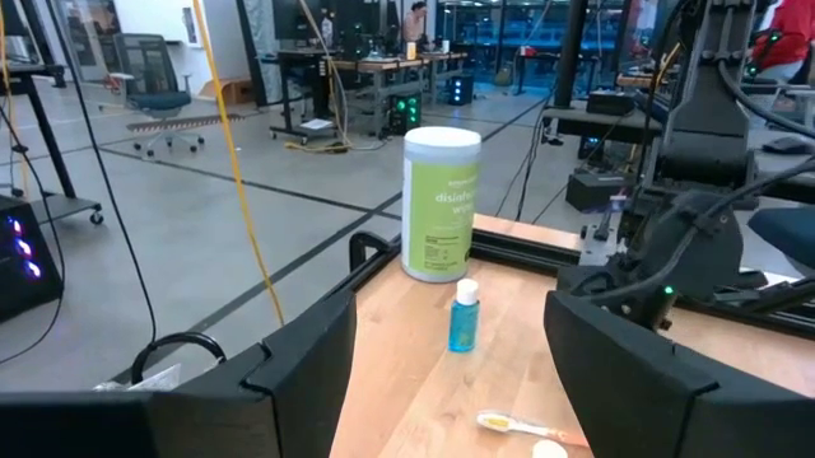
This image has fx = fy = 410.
gripper move toward the toothbrush at column 493, row 420 (mm; positive means right and down and forward): [+69, +253, +217]
end effector to the small bottle at column 465, row 304 axial (mm): 305
the small bottle at column 465, row 304 left-right relation to gripper: right
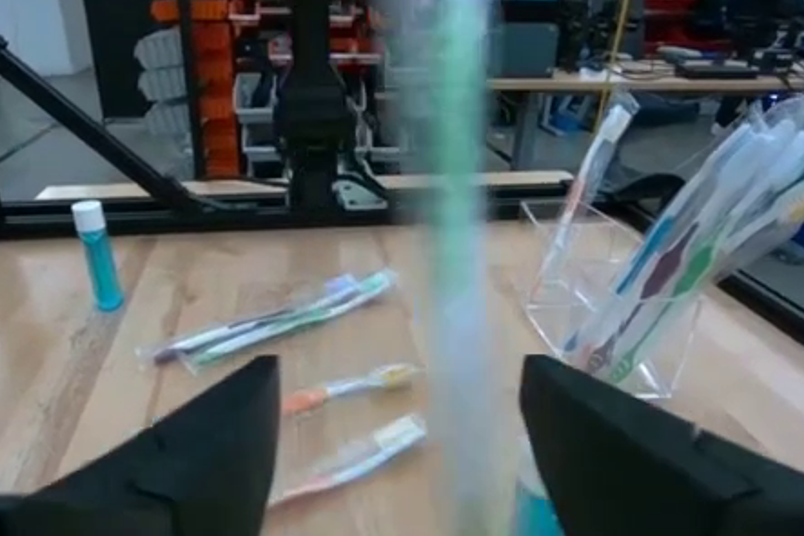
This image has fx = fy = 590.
end effector to the toothbrush at column 391, row 377 axial (mm): 264
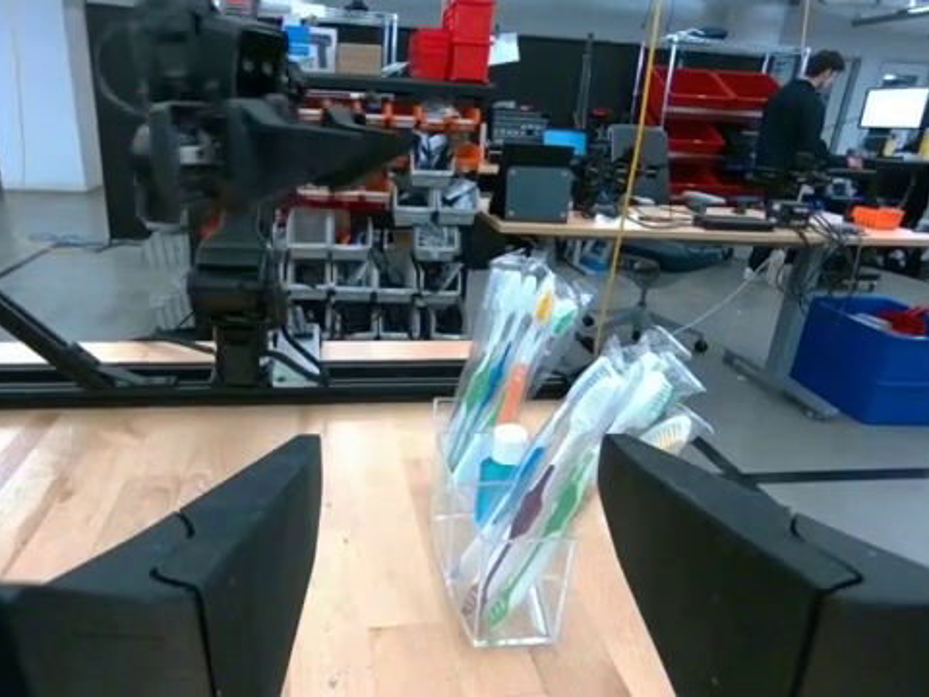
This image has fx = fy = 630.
end effector to the holder at column 519, row 622 axial (mm): 203
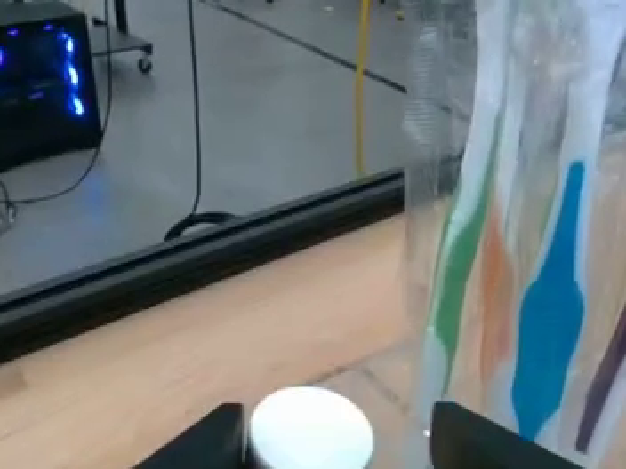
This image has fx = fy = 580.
end effector to the toothbrush at column 552, row 310 axial (mm): 10
